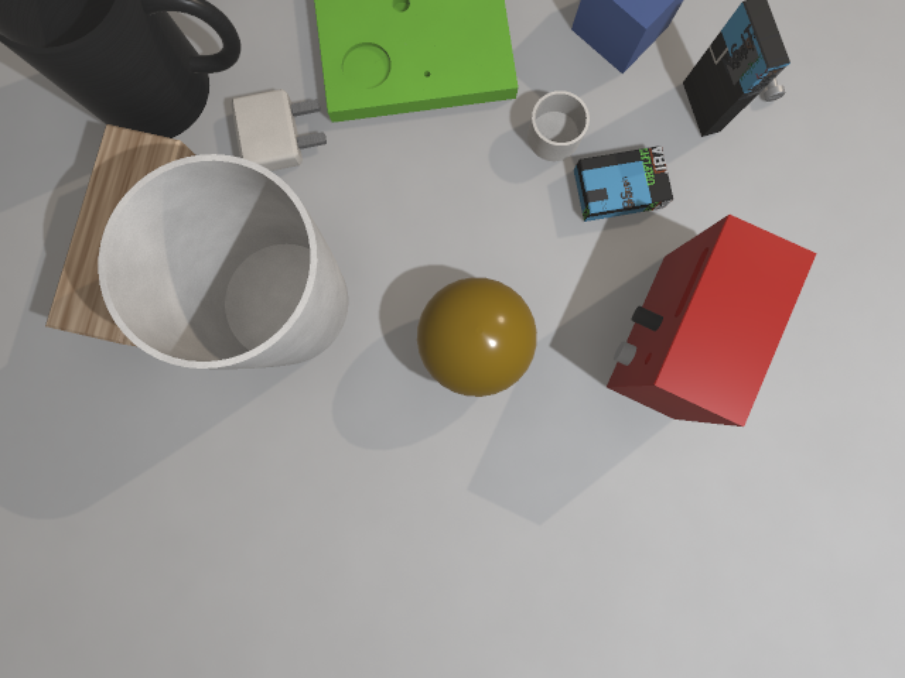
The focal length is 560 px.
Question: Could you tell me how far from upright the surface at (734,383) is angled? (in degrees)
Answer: 90

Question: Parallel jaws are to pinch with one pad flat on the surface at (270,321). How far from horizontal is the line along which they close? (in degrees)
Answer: 90

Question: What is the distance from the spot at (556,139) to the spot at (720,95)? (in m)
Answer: 0.10

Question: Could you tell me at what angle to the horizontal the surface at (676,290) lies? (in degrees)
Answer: 90

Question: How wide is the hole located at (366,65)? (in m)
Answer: 0.03

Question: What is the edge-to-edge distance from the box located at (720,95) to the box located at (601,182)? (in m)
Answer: 0.03

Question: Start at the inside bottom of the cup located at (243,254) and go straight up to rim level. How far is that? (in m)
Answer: 0.11

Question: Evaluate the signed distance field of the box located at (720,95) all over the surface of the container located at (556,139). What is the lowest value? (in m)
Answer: 0.07

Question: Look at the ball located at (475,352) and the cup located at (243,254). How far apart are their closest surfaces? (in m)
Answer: 0.04

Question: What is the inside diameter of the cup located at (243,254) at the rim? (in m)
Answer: 0.09

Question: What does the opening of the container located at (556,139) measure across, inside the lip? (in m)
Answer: 0.03

